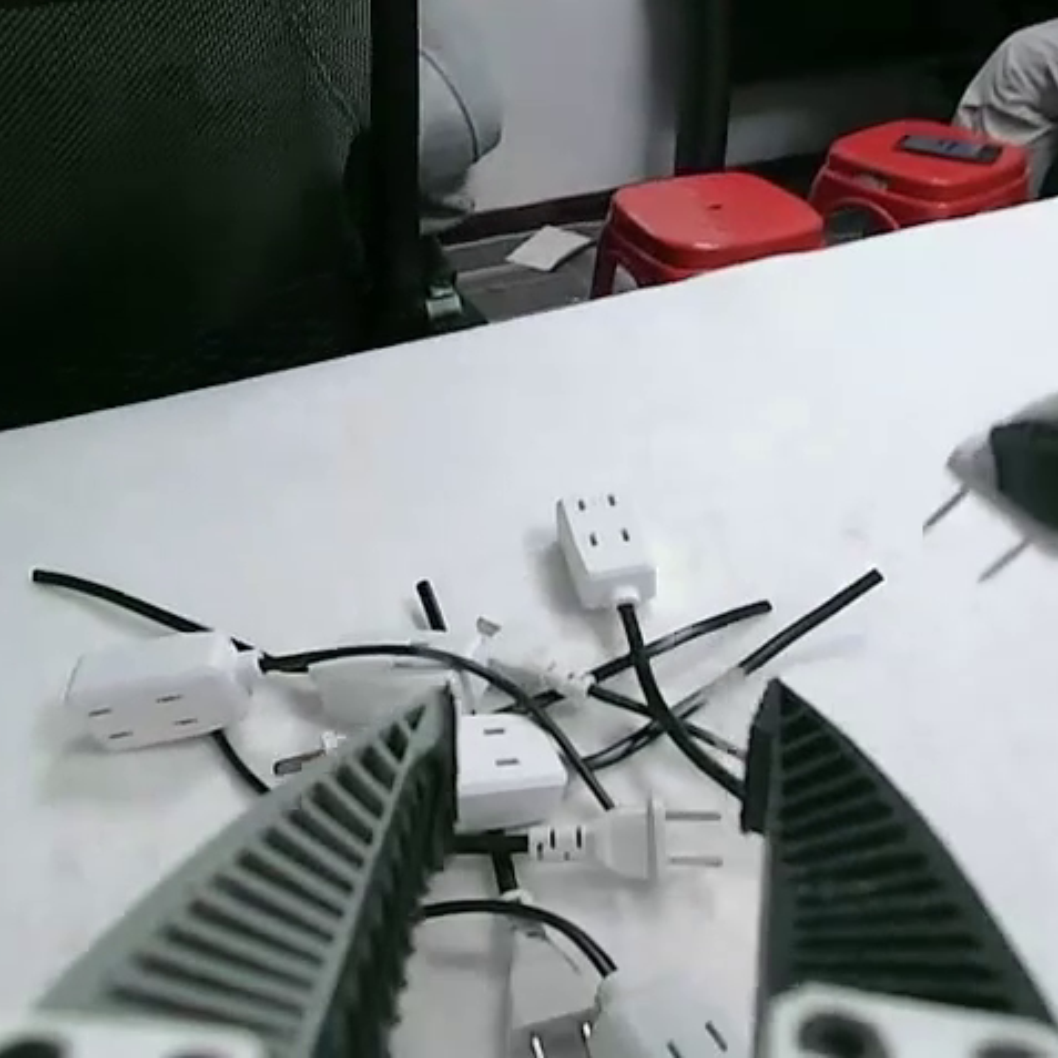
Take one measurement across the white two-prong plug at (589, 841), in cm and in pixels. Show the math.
Real size ≈ 4.4 cm
Endpoints: (529, 841), (686, 841)
Size in the image = 686 − 529 = 157 px
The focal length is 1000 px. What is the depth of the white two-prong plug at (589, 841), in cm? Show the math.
Depth = focal length × real size ÷ size in the image = 1000 × 4.4 ÷ 157 = 28.0 cm
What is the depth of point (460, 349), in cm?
50.1
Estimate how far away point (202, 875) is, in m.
0.091
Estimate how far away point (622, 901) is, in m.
0.268
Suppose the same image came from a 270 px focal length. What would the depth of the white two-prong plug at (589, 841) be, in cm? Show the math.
Depth = focal length × real size ÷ size in the image = 270 × 4.4 ÷ 157 = 7.6 cm
